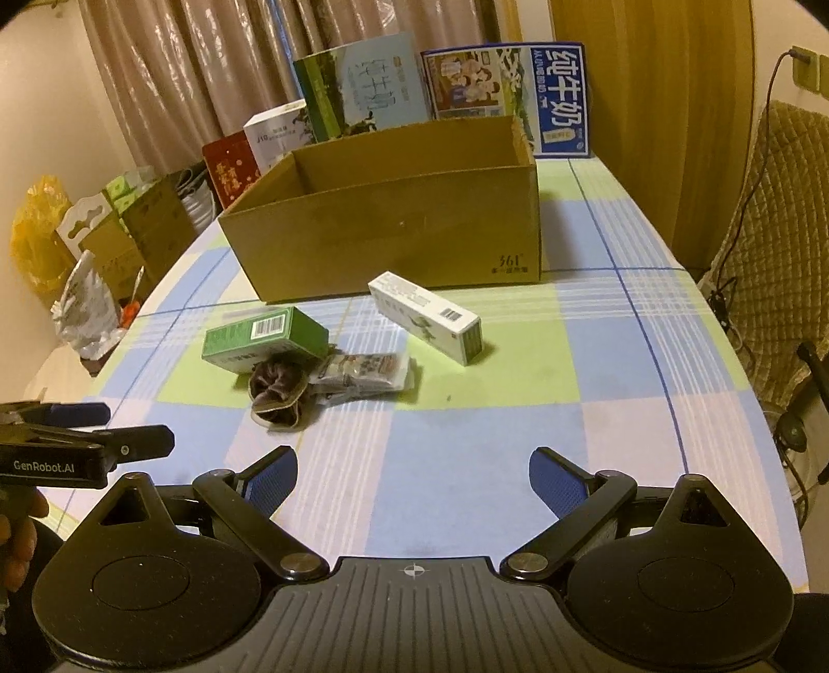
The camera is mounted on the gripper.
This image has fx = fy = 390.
Q1. At what distance from the camera does the flat printed sachet seen at (x=363, y=373) appear?
(A) 306mm
(B) 560mm
A1. (A)

Q2. Estimate the camera's range to the dark velvet scrunchie seen at (x=277, y=391).
(A) 293mm
(B) 165mm
A2. (A)

Q3. What width must the gripper clear to close on the white carton seen at (x=425, y=316)?
(A) 43mm
(B) 23mm
(C) 12mm
A3. (A)

Q4. Compute the depth of the green carton seen at (x=263, y=335) in camera coordinates.
(A) 187mm
(B) 301mm
A4. (B)

